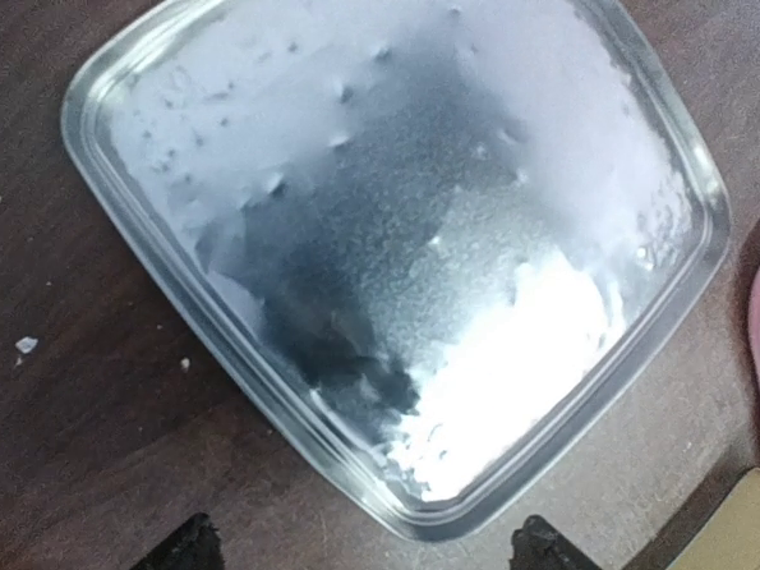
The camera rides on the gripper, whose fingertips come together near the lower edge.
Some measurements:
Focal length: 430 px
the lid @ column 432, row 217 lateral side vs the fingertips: Right.
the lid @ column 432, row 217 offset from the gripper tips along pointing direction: 0.061 m.
